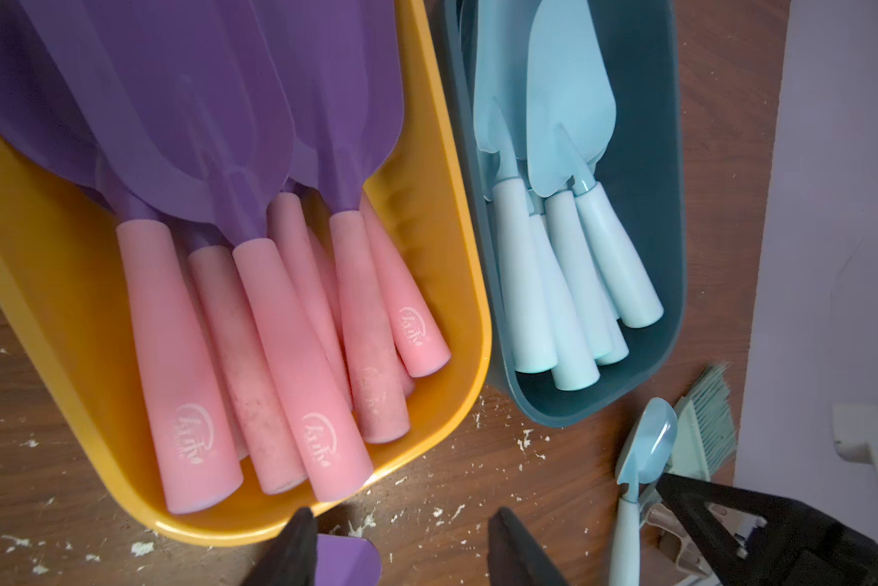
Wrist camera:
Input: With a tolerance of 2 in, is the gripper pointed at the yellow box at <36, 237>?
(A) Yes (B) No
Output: (B)
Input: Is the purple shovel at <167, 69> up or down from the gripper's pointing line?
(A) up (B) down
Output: (A)
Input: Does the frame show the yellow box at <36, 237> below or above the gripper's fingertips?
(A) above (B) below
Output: (A)
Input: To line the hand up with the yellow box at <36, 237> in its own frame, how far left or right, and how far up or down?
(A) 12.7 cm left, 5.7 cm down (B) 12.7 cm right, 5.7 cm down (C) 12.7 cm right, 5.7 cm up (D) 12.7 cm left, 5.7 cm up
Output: (D)
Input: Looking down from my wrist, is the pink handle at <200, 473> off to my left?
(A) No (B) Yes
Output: (B)
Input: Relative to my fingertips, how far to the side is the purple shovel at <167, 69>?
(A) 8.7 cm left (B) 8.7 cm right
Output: (A)
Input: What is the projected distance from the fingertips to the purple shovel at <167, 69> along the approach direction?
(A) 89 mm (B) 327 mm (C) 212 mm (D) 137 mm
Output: (A)
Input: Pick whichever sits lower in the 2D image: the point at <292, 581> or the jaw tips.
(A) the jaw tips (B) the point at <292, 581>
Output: (B)
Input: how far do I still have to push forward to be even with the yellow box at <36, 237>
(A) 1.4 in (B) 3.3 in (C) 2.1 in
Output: (C)
